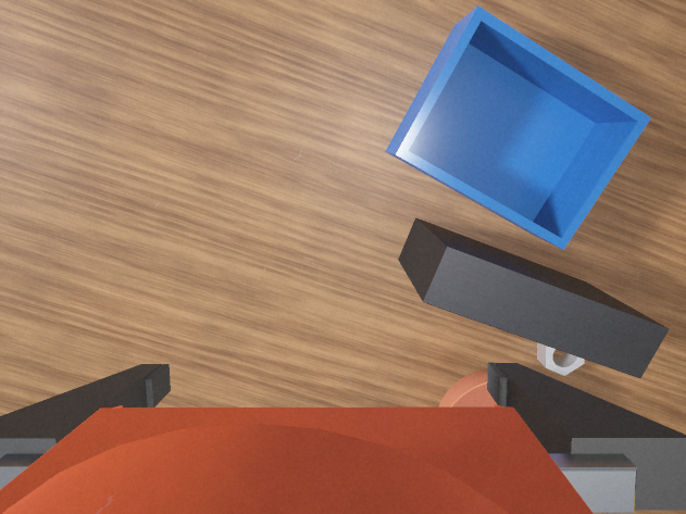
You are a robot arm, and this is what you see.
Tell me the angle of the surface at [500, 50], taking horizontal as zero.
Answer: 90°.
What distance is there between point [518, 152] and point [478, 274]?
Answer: 0.13 meters.
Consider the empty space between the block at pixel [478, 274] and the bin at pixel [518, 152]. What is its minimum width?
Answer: 0.02 meters.
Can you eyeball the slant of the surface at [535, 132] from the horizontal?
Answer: 0°.
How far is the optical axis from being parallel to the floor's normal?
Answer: 15°.
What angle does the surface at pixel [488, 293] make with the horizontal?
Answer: 0°.
